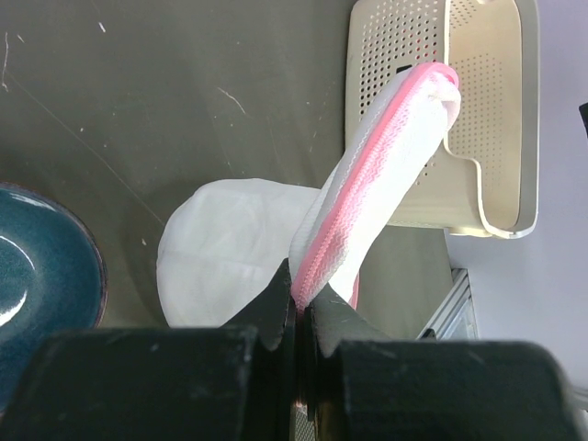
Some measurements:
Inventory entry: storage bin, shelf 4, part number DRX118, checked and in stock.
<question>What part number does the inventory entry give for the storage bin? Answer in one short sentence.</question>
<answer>The part number is DRX118.</answer>
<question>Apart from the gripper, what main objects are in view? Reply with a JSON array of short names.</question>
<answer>["white cloth with pink edge", "teal dish", "beige basket with holes"]</answer>
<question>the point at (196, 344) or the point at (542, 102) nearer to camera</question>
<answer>point at (196, 344)</answer>
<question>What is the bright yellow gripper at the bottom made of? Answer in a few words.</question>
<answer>The gripper is black, not yellow.</answer>
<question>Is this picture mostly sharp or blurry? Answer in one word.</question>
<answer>Sharp</answer>
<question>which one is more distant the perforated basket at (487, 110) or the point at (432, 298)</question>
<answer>point at (432, 298)</answer>
